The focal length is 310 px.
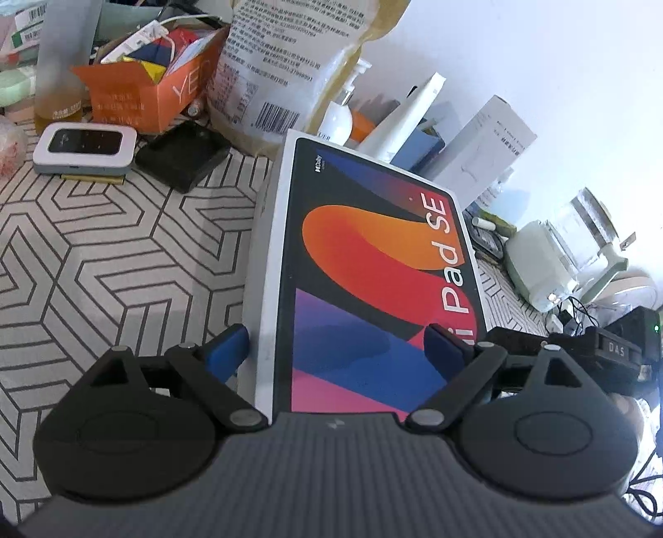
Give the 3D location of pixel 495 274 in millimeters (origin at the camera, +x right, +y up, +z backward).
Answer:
(286, -33, -498)

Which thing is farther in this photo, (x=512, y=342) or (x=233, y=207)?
(x=233, y=207)

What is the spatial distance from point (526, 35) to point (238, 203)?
0.50 metres

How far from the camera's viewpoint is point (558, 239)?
0.46m

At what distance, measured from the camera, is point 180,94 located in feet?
0.81

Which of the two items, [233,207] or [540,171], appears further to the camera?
[540,171]

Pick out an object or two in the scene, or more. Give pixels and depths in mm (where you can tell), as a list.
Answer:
- large printed bag [289,62]: 245 mm
- white tablet box [373,269]: 183 mm
- glass kettle [588,231]
- orange carton [137,95]: 197 mm
- pump bottle [338,120]: 331 mm
- black case [182,155]: 243 mm

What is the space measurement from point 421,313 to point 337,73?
0.23 m

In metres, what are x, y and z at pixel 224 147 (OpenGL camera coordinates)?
(-0.107, 0.105, -0.273)

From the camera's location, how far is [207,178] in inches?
10.50

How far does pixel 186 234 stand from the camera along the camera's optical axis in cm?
22.0

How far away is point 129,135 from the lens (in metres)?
0.21

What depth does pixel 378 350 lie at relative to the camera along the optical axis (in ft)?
0.51

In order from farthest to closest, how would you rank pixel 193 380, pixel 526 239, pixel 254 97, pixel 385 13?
1. pixel 526 239
2. pixel 254 97
3. pixel 385 13
4. pixel 193 380

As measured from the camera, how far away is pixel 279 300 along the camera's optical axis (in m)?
0.15

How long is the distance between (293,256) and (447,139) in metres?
0.42

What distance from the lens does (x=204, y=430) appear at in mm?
53

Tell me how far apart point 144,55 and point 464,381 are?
1.091 feet
